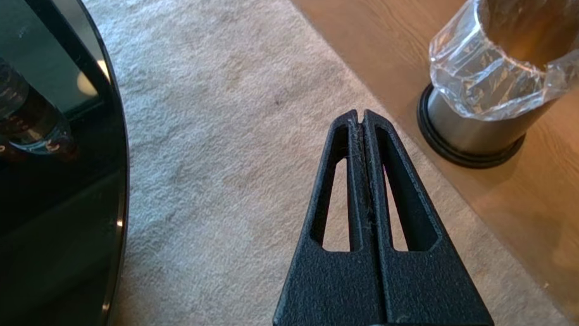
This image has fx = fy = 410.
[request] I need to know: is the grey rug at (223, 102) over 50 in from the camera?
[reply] no
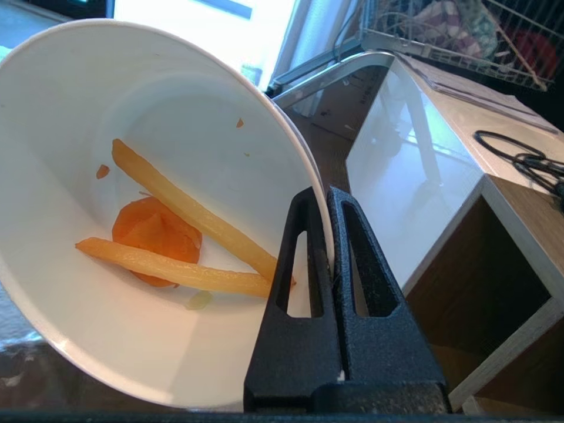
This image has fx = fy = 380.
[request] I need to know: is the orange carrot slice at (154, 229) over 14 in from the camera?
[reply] no
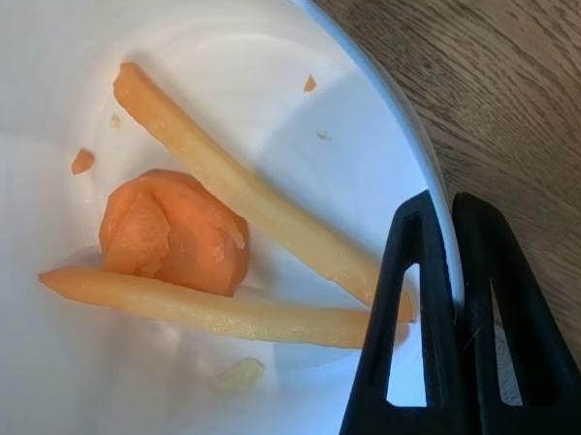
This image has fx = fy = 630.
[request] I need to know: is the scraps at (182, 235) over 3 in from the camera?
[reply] yes
